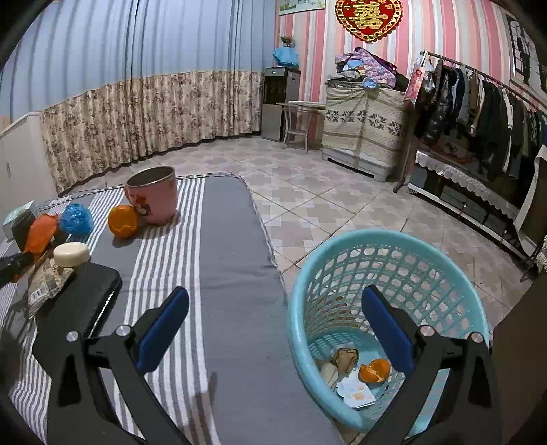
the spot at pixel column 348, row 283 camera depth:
0.292m
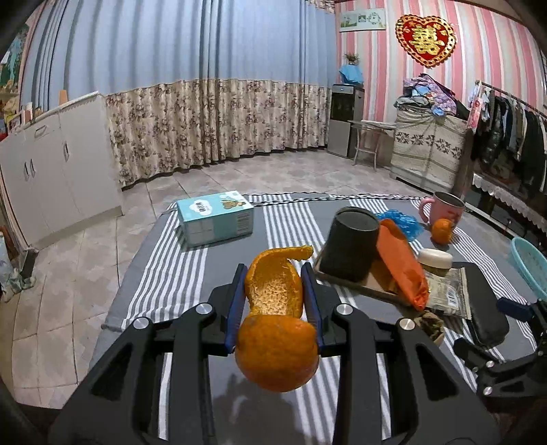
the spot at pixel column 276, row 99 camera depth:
2.318m
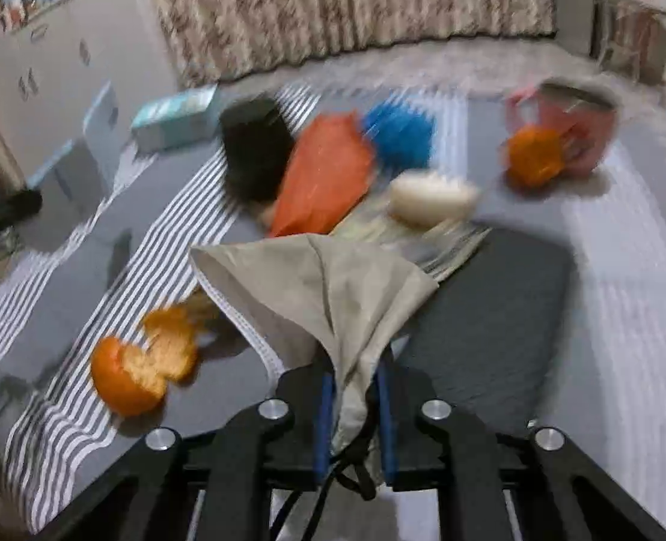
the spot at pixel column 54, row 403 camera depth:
0.193m
